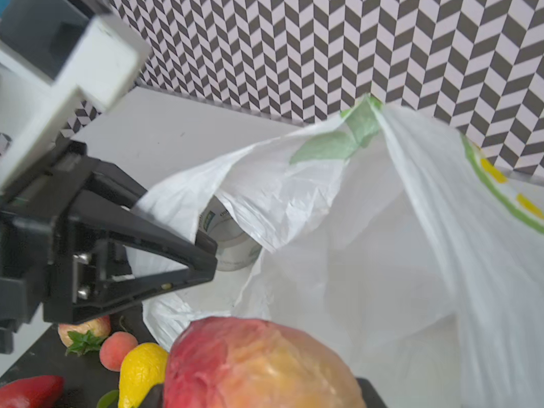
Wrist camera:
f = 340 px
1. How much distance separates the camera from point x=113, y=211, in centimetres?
16
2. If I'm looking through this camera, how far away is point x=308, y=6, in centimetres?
50
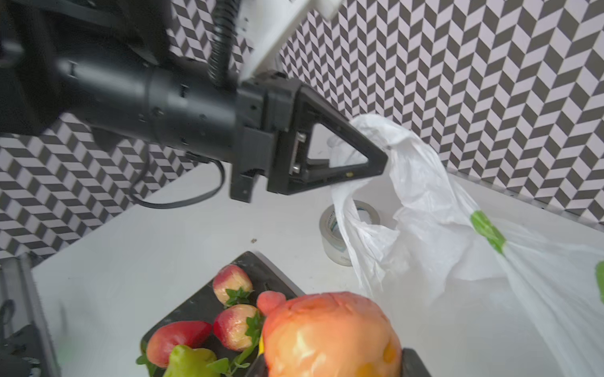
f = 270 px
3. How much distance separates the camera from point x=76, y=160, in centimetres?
60
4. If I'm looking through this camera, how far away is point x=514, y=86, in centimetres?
40
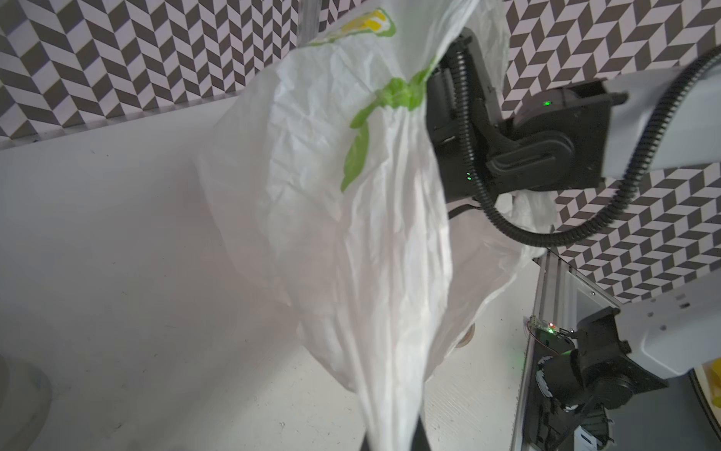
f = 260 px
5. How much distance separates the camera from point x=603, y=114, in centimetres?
15
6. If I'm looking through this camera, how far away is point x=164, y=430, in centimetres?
23
